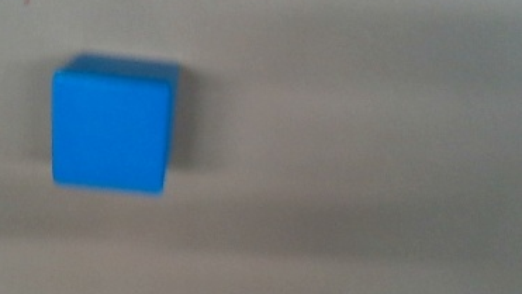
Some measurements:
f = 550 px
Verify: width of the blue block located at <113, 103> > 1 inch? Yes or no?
yes
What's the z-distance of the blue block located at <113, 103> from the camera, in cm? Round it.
about 22 centimeters
